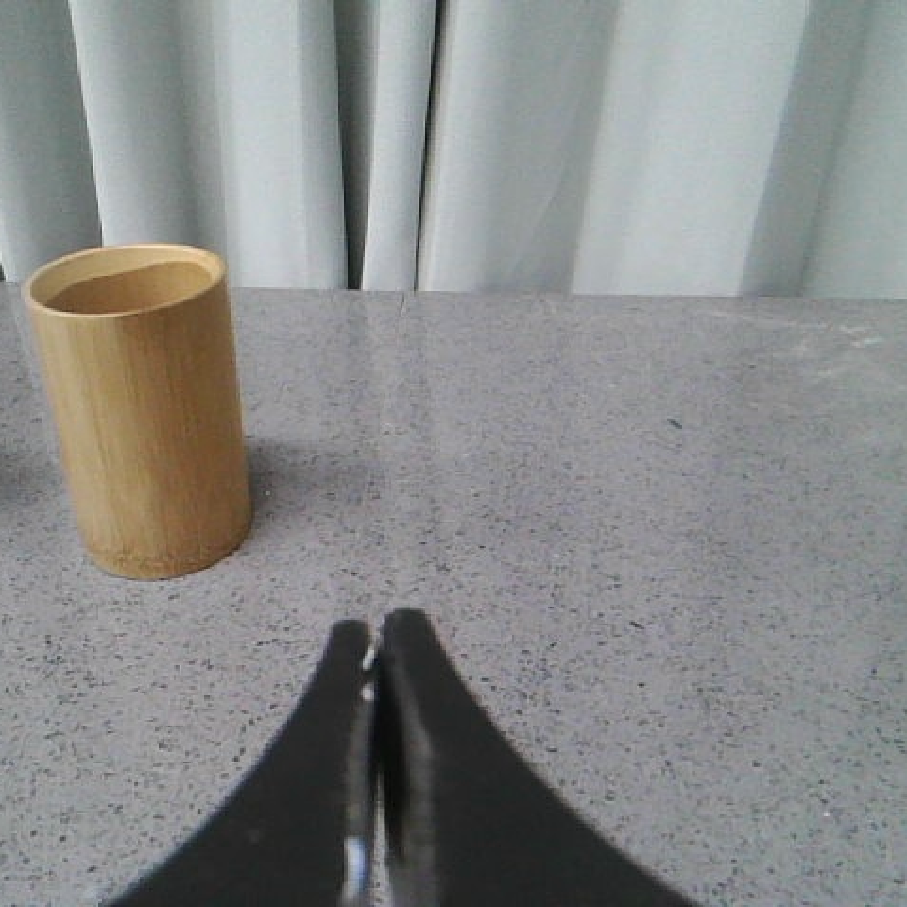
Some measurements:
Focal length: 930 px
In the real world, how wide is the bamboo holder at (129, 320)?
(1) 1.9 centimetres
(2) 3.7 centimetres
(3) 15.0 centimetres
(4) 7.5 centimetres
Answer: 4
